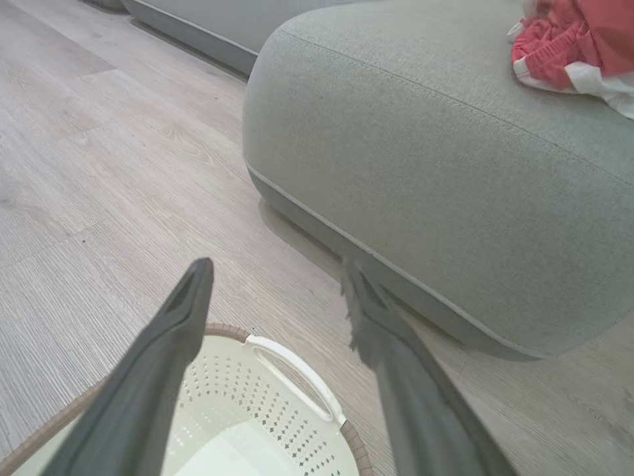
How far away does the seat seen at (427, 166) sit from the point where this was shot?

approx. 39.4 cm

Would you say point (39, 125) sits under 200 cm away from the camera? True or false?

true

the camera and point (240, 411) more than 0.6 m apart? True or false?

false

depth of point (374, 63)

approx. 41.0 cm

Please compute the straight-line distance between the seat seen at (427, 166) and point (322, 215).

approx. 18.5 cm

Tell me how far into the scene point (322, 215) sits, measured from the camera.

approx. 52.3 cm

